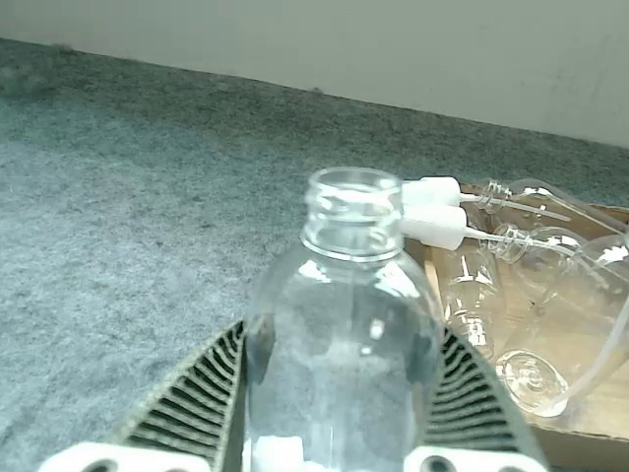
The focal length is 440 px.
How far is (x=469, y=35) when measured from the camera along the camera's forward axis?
15.64 inches

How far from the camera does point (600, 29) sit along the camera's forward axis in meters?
0.380

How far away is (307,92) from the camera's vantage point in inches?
17.45

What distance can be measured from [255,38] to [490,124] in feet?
0.807

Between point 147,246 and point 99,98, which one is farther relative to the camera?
point 99,98

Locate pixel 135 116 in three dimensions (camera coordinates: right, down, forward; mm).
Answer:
(-147, -98, 370)

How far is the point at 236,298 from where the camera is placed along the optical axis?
25.0cm

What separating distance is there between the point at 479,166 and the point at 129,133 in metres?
0.292

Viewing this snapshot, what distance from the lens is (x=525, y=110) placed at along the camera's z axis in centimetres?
43.7

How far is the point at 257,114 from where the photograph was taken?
40.0 centimetres

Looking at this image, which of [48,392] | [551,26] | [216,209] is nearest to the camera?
[48,392]

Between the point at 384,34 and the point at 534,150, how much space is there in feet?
0.587

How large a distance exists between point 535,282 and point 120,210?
25.4cm

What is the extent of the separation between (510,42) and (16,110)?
419mm

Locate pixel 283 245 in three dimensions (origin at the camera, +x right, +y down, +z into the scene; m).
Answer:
(-0.020, 0.006, 0.285)

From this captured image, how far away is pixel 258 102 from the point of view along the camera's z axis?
0.415m

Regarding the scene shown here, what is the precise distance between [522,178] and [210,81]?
30.1 centimetres

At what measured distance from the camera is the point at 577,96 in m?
0.422

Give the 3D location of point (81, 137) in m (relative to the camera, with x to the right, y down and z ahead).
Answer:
(-0.175, -0.074, 0.339)

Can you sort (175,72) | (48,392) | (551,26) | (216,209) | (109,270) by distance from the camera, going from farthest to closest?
(175,72) > (551,26) > (216,209) > (109,270) > (48,392)

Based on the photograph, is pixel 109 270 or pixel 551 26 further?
pixel 551 26

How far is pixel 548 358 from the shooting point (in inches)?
9.69

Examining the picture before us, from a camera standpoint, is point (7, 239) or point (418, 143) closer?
point (7, 239)
